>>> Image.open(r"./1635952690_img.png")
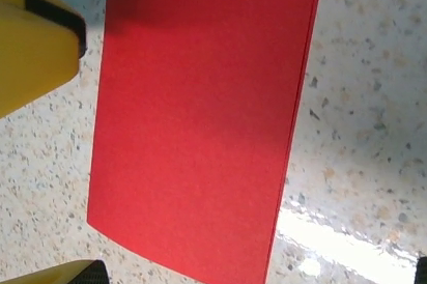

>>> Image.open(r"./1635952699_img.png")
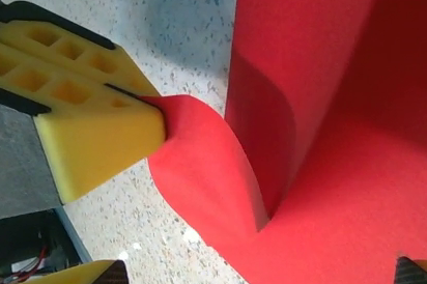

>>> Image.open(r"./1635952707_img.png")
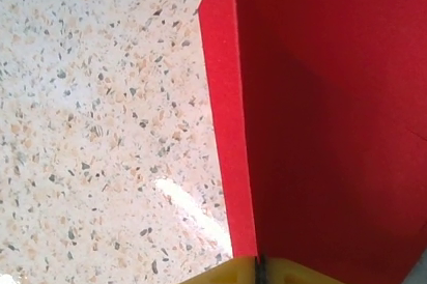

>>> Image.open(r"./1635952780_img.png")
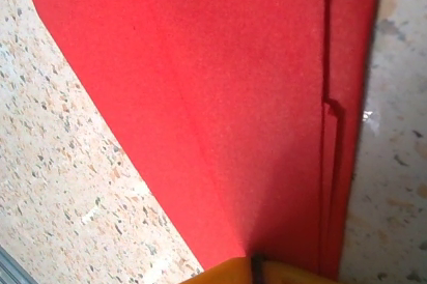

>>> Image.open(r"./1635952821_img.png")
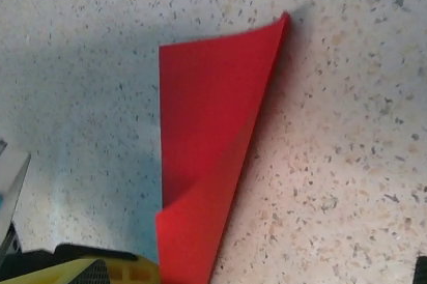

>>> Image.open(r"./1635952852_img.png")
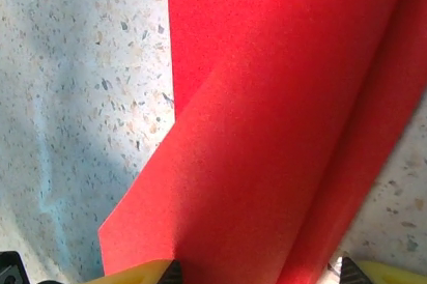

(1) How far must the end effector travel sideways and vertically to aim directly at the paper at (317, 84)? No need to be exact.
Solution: right 0 inches and up 2 inches
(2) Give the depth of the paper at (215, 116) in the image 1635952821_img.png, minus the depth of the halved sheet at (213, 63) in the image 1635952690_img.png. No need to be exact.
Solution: 2 inches
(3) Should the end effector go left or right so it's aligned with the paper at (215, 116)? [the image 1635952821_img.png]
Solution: left
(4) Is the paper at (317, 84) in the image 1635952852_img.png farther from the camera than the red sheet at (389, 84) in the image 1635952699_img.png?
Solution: no
